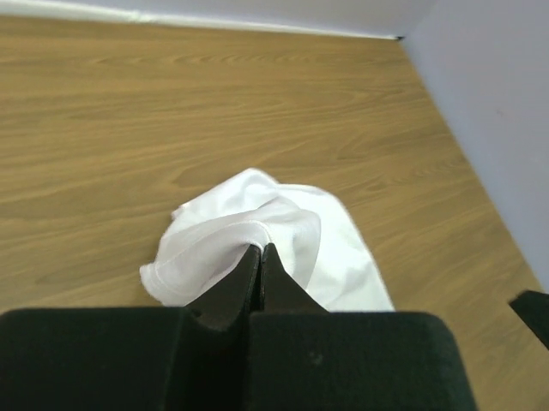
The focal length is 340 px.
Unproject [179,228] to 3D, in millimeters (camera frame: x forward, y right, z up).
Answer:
(332, -96, -18)

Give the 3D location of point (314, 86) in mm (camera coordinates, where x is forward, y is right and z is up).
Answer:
(536, 60, 196)

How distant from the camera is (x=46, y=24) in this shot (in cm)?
38.5

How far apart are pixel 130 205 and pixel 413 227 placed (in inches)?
15.45

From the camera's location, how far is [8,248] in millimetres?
287

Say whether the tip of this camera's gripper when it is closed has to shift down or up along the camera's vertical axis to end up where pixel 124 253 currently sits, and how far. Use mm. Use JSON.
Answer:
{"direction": "down", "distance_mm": 24}

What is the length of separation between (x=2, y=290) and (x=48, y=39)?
28.2cm

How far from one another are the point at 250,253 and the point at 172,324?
95mm

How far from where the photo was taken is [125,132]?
37.3 centimetres

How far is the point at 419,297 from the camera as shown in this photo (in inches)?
17.97

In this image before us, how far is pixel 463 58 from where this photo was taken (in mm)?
646

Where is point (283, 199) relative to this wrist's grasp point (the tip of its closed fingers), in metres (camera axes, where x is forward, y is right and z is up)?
(0.242, 0.014, 0.031)

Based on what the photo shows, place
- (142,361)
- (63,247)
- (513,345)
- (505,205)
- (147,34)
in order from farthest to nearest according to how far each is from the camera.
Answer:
(505,205)
(513,345)
(147,34)
(63,247)
(142,361)

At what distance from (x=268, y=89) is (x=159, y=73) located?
6.01 inches

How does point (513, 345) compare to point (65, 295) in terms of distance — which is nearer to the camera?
point (65, 295)

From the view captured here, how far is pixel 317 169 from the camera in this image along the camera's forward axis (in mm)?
469

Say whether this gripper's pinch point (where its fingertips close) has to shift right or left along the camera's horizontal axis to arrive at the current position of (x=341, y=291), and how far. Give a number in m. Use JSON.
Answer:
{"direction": "right", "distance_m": 0.081}

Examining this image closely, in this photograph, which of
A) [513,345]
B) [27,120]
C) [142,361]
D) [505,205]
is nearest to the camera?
[142,361]

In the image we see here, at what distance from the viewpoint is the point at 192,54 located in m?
0.458

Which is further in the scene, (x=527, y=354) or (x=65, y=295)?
(x=527, y=354)

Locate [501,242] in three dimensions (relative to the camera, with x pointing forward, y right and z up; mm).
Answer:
(582, 393, -58)

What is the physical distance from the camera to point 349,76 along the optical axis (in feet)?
1.921

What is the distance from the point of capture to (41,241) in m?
0.299

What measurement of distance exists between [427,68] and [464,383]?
2.647ft

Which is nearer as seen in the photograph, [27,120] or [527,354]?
[27,120]

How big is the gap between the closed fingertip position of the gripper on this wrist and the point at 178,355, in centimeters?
11.3

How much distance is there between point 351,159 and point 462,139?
0.303 meters
